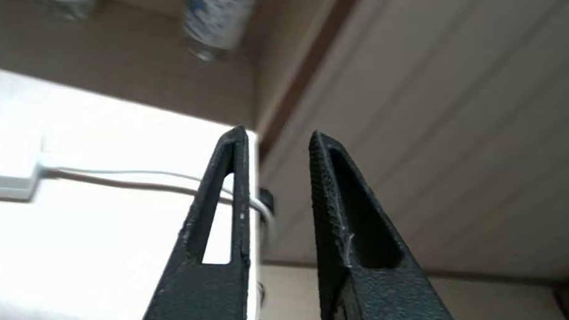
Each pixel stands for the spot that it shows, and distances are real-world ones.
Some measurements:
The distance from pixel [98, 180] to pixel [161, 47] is 19.3 cm.
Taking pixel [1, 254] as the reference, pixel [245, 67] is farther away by 21.7 cm.
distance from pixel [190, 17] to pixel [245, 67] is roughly 8.2 cm
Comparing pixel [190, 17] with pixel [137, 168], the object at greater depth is pixel [190, 17].
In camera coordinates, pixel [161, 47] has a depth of 42.4 cm.
